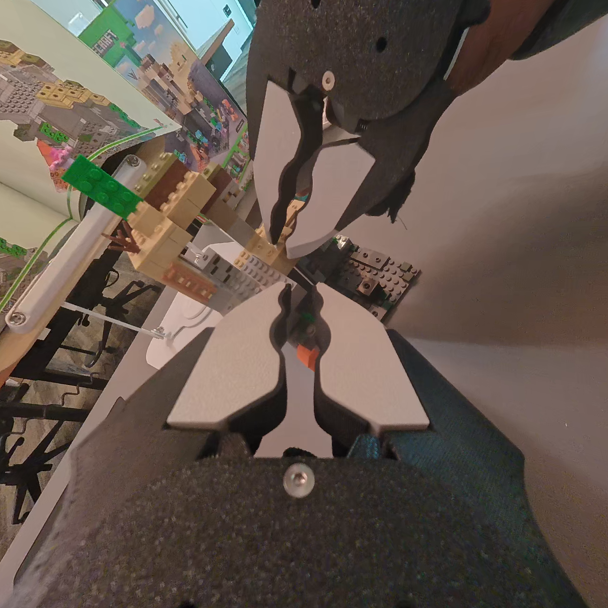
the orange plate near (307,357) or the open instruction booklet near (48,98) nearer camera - the orange plate
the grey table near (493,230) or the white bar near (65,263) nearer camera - the grey table
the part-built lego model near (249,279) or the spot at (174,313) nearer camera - the part-built lego model near (249,279)
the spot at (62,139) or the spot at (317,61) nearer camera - the spot at (317,61)
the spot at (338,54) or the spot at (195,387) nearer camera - the spot at (195,387)
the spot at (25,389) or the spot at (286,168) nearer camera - the spot at (286,168)
